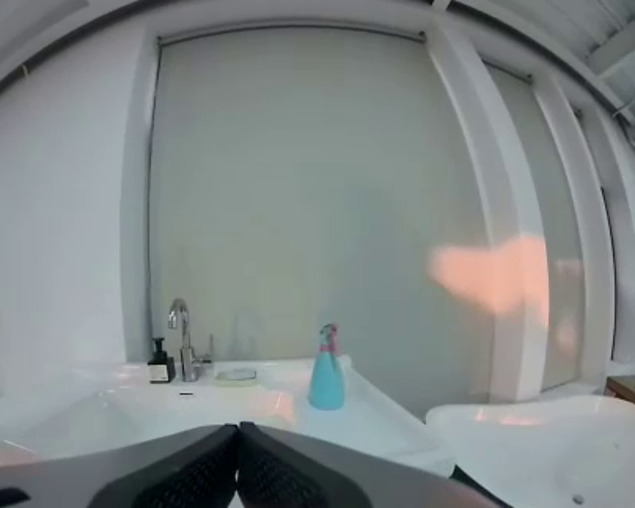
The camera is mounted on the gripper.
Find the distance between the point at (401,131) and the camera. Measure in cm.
113 cm
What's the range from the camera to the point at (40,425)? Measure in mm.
184 mm
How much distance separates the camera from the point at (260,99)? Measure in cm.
104 cm
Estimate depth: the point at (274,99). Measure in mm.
1053 mm
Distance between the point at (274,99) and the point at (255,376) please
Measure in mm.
1163 mm
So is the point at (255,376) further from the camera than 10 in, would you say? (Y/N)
Y
